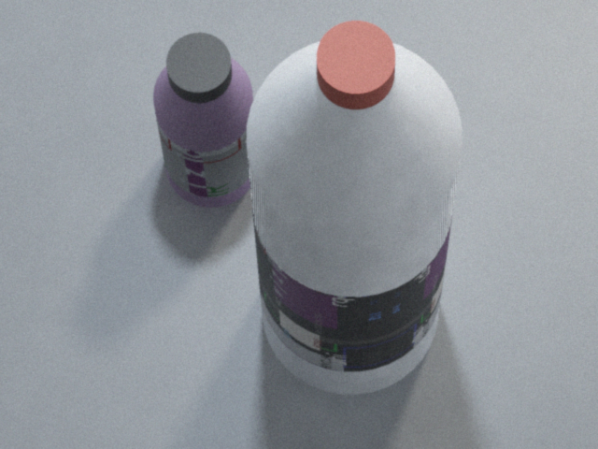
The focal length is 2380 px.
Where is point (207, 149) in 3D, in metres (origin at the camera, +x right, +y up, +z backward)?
(-0.043, 0.036, -1.133)

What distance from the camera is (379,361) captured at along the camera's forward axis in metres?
1.13

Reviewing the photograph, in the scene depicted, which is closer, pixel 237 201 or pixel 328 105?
pixel 328 105

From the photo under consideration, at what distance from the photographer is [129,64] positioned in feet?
4.05

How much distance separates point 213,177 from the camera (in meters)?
1.17

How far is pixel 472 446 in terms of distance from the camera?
1164mm

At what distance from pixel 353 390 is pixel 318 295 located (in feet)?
0.47

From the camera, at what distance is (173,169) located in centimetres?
117.9

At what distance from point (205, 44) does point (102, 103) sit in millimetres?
144

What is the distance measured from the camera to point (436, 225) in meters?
0.99

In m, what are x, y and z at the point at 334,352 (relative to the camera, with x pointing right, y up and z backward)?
(0.017, -0.059, -1.108)

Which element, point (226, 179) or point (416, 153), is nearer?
point (416, 153)

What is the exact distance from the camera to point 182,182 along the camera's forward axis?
1186 mm

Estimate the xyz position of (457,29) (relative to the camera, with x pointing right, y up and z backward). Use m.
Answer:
(0.082, 0.101, -1.240)

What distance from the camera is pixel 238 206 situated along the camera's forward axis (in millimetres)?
1208

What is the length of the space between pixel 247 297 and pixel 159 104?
0.12 meters

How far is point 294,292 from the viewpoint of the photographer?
1048 millimetres

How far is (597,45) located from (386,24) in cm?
11.0

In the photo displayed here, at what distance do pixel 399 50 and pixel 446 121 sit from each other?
1.42 inches

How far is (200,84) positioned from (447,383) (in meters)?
0.20
